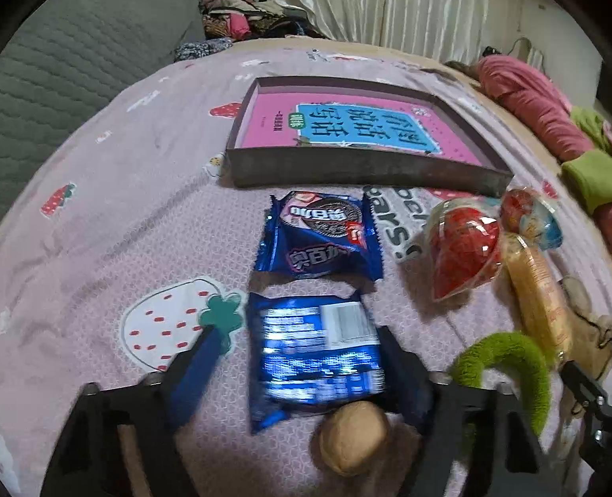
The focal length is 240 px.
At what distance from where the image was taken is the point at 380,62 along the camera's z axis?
559 mm

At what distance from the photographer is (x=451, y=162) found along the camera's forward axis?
0.621ft

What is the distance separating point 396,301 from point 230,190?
0.15m

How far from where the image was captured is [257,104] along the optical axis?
0.971 ft

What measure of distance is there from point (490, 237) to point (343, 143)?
0.18 metres

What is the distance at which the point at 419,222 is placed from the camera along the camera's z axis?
0.584ft

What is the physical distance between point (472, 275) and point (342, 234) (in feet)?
0.25

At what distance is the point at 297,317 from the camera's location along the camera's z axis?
0.348 ft

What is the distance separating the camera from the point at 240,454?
78 millimetres

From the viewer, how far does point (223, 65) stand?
459 millimetres

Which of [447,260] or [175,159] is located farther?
[175,159]

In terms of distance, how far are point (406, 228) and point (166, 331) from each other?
17.3 centimetres

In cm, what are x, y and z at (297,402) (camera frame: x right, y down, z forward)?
(-0.3, 6.1, 8.4)

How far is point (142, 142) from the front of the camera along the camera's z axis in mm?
235

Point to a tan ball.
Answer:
(353, 438)

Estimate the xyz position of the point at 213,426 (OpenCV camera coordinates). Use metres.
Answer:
(-0.043, 0.082, 0.085)

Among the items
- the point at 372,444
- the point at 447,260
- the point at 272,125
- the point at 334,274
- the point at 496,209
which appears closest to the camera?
the point at 372,444

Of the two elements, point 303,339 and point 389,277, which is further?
point 389,277
